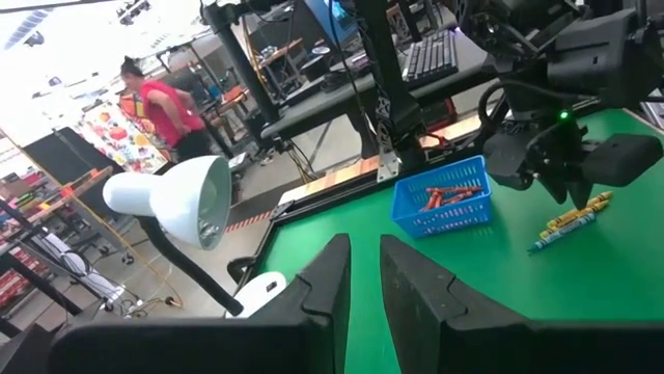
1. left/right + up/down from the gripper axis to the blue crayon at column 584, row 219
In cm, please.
The gripper should go 29.6 cm to the right and 11.9 cm down.
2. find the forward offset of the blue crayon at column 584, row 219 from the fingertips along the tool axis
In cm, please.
The blue crayon at column 584, row 219 is 27.8 cm ahead.
